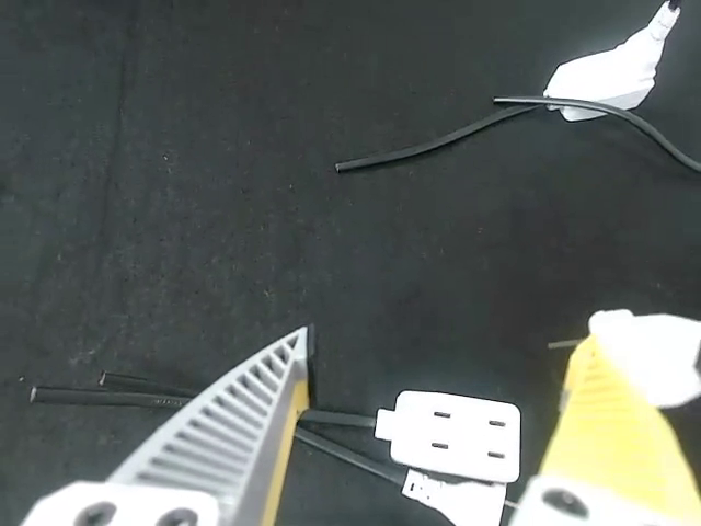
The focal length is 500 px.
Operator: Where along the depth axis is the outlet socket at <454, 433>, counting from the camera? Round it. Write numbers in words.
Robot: Nineteen centimetres
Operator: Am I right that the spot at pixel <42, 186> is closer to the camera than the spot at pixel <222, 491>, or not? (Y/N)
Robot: N
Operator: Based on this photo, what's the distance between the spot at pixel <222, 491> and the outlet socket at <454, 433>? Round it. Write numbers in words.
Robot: Fourteen centimetres
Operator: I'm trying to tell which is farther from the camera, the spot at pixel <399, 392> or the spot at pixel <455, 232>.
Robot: The spot at pixel <455, 232>
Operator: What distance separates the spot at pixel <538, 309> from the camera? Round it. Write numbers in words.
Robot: Twenty-four centimetres
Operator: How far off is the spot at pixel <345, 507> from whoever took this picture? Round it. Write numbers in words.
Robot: Twenty centimetres
